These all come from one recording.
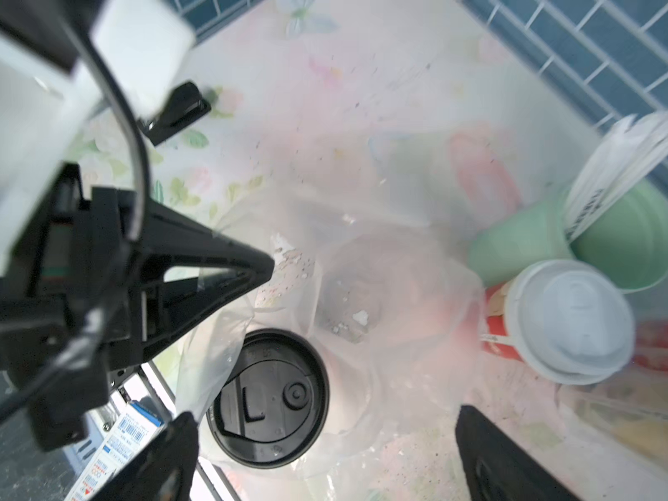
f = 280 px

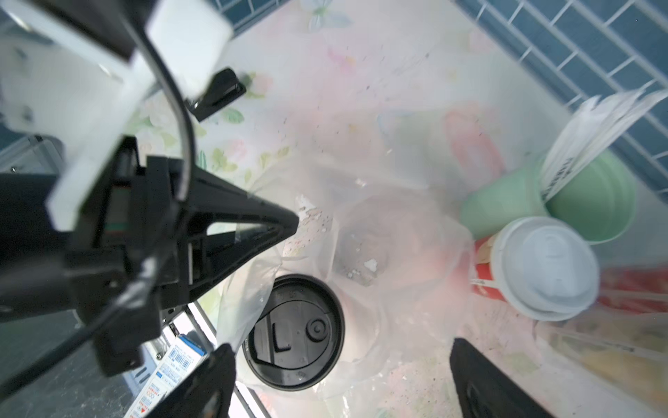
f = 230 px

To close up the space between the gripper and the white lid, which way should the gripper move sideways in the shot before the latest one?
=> right
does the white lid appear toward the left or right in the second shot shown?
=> right
